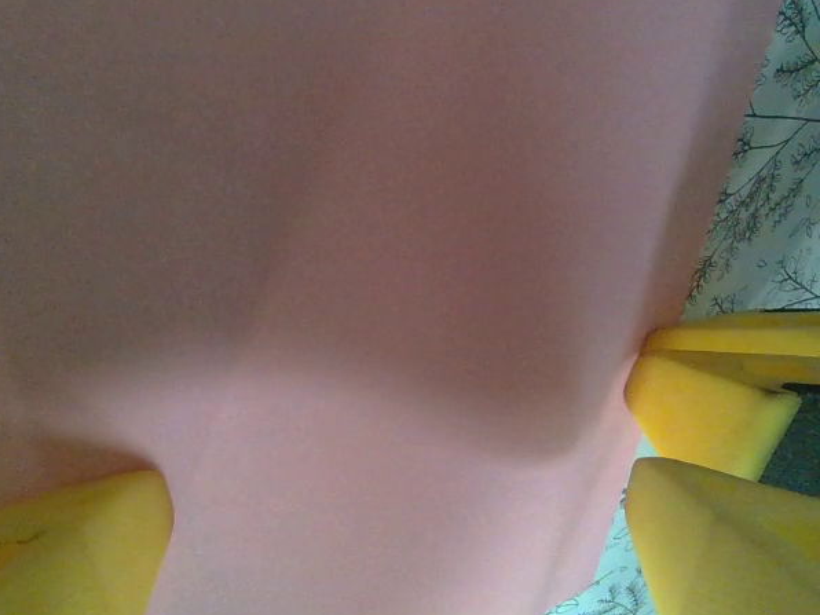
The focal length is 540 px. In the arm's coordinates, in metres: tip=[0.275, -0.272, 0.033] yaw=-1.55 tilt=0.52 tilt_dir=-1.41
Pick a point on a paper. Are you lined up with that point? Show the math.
Paper: at (380, 238)
Where the gripper would land: (349, 434)
Error right in the image ≈ 0.008 m
Error up in the image ≈ 0.041 m
Image right, in the arm's axes = (cos(yaw), sin(yaw)) = (cos(-1.55), sin(-1.55)) = (0.021, -1.000)
Image up, in the arm's axes = (-sin(yaw), cos(yaw)) = (1.000, 0.021)
Move = error right × image right + error up × image up = 0.008 × (0.021, -1.000) + 0.041 × (1.000, 0.021) = (0.041, -0.007) m
New position = tip + move = (0.275, -0.272) + (0.041, -0.007) = (0.316, -0.279) m
Length of the move = √(0.041² + (-0.007)²) = 0.042 m
Lined up (within 0.02 m)? 0.042 ≥ 0.02, so no
